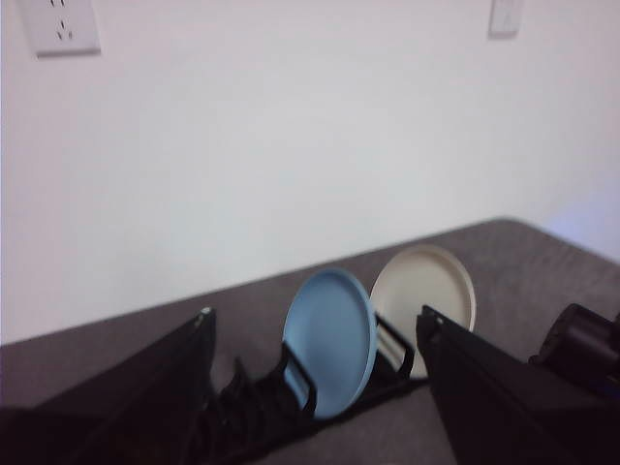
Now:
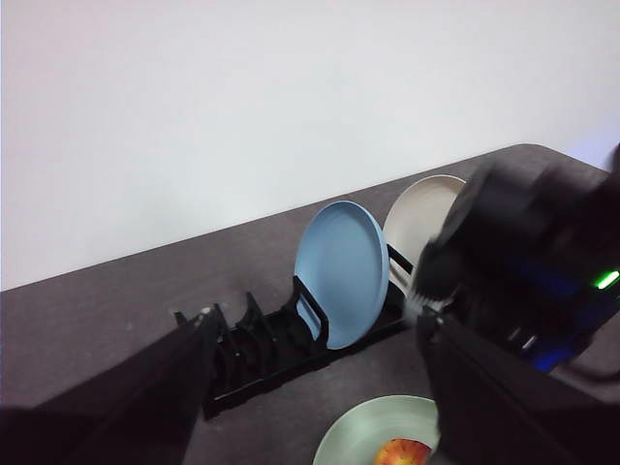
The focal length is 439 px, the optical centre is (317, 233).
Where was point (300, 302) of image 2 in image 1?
[288, 369]
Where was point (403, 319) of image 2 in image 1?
[391, 388]
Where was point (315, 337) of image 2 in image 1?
[302, 406]
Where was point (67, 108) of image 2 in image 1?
[73, 173]
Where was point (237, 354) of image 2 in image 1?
[223, 421]
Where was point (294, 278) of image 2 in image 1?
[283, 344]
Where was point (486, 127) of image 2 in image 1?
[468, 201]
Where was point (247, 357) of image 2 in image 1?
[233, 426]
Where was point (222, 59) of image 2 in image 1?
[223, 134]
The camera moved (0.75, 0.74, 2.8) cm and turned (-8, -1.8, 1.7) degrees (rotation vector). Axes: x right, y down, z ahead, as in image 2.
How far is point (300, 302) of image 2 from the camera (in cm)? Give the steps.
Same point in image 1: (288, 369)
Lens distortion: small
Without the rotation = (288, 369) rotated by (8, 1.8, -1.7) degrees = (306, 305)
Parallax in x = 306 − 300 = 6 px, too small to triangulate
Depth by eye ≈ 65.1 cm
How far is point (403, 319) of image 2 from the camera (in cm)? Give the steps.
Same point in image 1: (391, 388)
Lens distortion: small
Without the rotation = (391, 388) rotated by (8, 1.8, -1.7) degrees = (406, 320)
Parallax in x = 406 − 403 = 3 px, too small to triangulate
Depth by eye ≈ 62.4 cm
